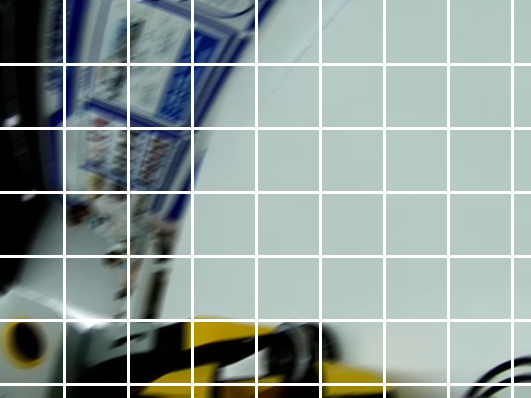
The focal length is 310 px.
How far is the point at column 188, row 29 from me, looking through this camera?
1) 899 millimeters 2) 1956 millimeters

2) 1956 millimeters

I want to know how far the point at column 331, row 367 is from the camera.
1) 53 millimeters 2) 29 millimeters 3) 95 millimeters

3) 95 millimeters

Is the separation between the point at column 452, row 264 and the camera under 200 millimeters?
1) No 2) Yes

2) Yes

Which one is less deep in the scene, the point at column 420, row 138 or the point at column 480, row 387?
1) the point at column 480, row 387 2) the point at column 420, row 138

1) the point at column 480, row 387

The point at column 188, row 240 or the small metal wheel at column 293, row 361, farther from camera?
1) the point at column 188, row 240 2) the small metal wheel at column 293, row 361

1) the point at column 188, row 240

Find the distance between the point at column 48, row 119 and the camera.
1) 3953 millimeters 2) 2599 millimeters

2) 2599 millimeters

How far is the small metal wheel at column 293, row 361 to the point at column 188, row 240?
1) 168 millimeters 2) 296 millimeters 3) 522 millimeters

3) 522 millimeters

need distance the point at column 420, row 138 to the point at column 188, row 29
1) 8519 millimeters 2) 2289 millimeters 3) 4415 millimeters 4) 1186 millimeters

2) 2289 millimeters

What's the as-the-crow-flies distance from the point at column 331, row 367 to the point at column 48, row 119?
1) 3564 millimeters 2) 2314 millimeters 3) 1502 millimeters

1) 3564 millimeters

